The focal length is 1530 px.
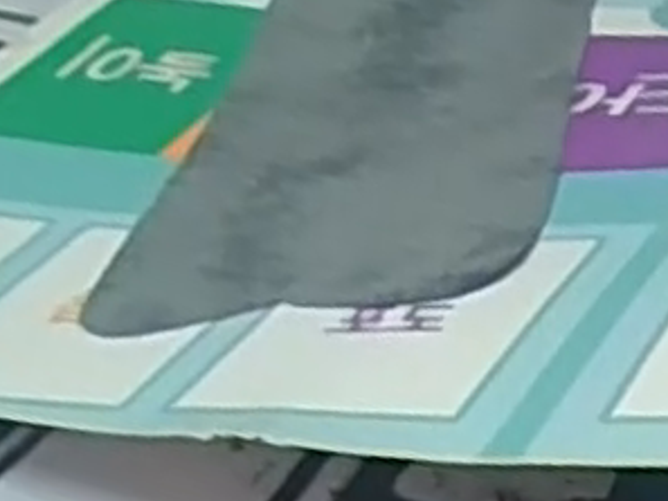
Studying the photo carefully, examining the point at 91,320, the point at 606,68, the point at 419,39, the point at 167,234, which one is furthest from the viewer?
the point at 419,39

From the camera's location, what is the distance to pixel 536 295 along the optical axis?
0.28m

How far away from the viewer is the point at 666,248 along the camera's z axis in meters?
0.29

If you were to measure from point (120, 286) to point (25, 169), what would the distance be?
0.08 meters

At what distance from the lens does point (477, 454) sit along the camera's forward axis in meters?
0.24

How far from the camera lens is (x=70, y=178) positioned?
39.7 centimetres

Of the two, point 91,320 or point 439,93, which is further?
point 439,93

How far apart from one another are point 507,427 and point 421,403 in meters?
0.02

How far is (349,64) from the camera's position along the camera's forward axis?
0.43m

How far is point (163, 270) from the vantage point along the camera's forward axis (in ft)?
1.12

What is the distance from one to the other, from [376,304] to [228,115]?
13.5 centimetres

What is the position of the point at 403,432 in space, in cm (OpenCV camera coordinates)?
(1.1, 3.0, 24.7)

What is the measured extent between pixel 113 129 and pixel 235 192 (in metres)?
0.06

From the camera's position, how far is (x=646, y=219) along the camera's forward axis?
304 millimetres

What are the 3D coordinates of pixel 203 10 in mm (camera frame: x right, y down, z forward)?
(-40, -75, 486)

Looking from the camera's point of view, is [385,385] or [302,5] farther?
[302,5]

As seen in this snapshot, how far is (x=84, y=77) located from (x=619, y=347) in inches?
9.78

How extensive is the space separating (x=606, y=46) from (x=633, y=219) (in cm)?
12.0

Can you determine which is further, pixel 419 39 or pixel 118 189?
pixel 419 39

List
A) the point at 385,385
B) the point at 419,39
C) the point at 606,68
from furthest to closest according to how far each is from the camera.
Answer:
the point at 419,39 → the point at 606,68 → the point at 385,385

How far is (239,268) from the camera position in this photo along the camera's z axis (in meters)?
0.33

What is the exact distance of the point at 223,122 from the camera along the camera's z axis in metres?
0.42

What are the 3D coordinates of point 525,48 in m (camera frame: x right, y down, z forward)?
(0.053, -0.056, 0.421)
